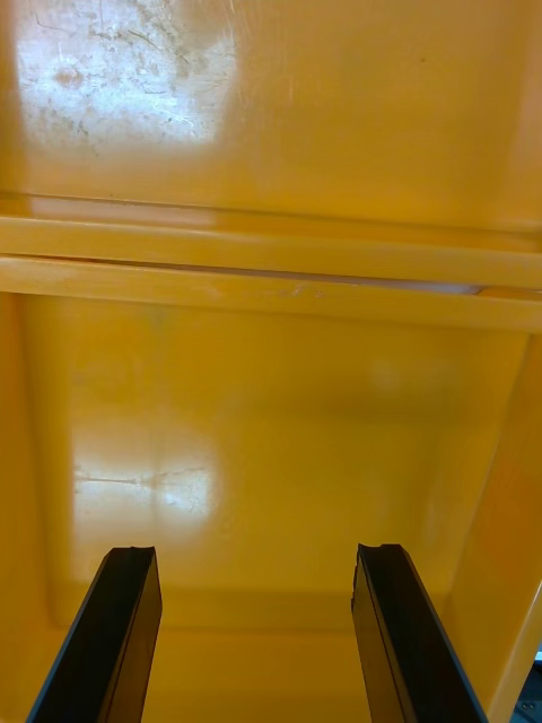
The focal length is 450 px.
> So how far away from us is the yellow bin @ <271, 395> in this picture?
Maybe 273 millimeters.
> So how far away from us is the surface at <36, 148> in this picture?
Maybe 221 millimeters.
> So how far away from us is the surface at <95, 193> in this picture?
Maybe 230 millimeters.
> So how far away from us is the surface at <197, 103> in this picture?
Maybe 217 millimeters.
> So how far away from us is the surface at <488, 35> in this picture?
Maybe 212 millimeters.
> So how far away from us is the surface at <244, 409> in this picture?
Maybe 276 millimeters.
